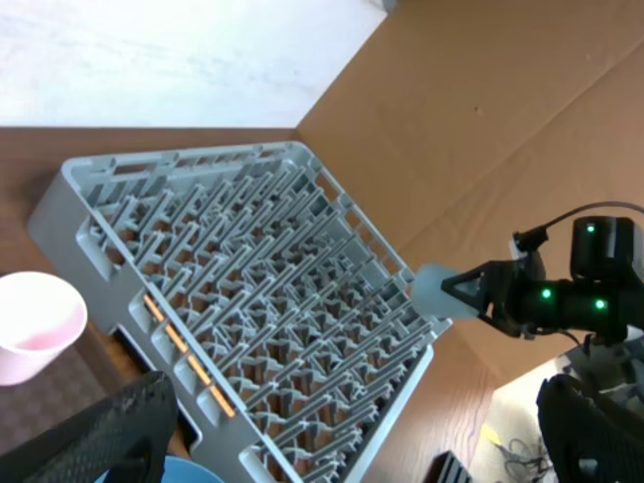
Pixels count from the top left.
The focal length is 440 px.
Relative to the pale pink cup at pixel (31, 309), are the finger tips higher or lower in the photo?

Lower.

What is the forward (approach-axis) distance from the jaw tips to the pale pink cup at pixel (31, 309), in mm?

~248 mm.

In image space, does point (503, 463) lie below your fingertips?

Yes.

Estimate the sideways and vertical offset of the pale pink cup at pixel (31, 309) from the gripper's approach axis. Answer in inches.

11.6 in to the left; 5.9 in down.

